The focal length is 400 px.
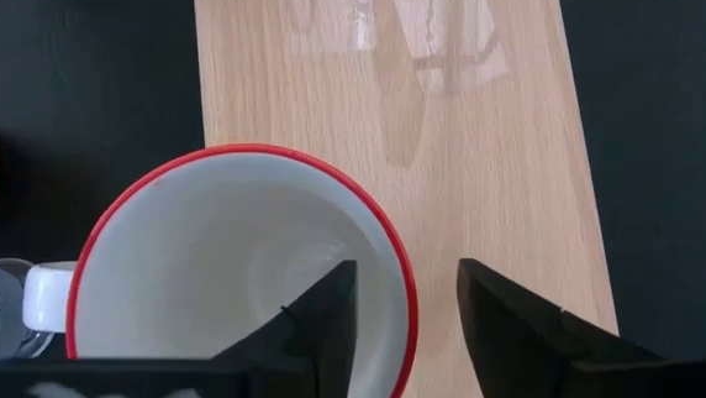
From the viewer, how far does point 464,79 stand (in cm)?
21.9

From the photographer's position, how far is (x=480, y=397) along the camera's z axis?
0.196m

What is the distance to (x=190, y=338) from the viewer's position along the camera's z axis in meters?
0.128

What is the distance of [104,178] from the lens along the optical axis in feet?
0.843

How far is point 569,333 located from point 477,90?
178mm

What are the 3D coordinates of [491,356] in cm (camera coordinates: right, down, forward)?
(2.9, 3.3, 8.1)

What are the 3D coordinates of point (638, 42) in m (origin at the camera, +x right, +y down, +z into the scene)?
(0.188, -0.103, 0.255)

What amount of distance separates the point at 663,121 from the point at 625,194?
5.5 centimetres

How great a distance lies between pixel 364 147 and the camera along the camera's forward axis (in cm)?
21.5

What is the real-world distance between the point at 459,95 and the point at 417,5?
5.7 centimetres

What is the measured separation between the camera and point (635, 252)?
0.239 m

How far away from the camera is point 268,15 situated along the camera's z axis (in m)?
0.222

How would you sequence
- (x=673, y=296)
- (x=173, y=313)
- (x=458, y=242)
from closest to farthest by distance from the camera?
(x=173, y=313)
(x=458, y=242)
(x=673, y=296)

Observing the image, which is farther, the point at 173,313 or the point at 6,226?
the point at 6,226

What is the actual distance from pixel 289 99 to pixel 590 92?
192mm

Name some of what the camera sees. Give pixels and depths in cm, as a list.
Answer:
- white mug (217,266): 13.8 cm

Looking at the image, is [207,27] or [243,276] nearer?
[243,276]

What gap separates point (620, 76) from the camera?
25.3 centimetres
